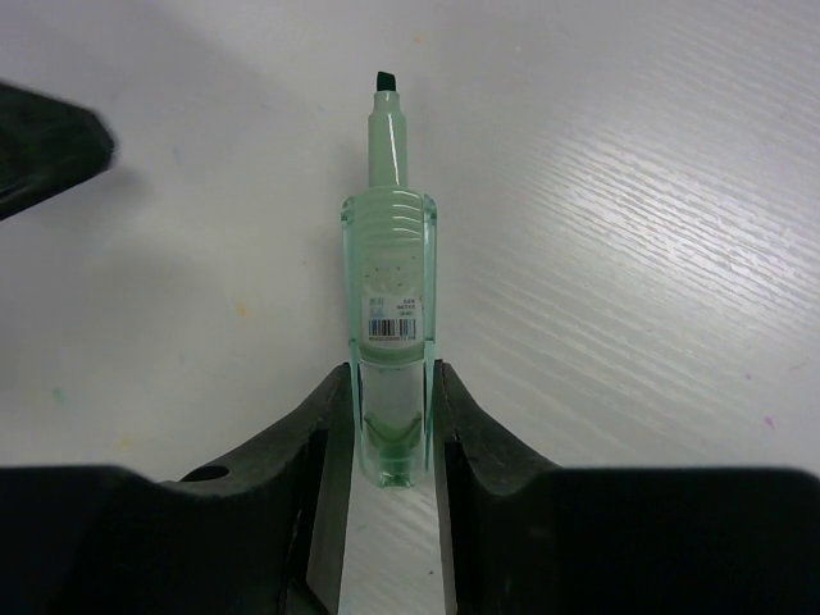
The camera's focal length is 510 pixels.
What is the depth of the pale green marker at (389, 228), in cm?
14.7
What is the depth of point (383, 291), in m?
0.140
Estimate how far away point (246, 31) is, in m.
0.190
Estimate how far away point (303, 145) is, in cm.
18.6
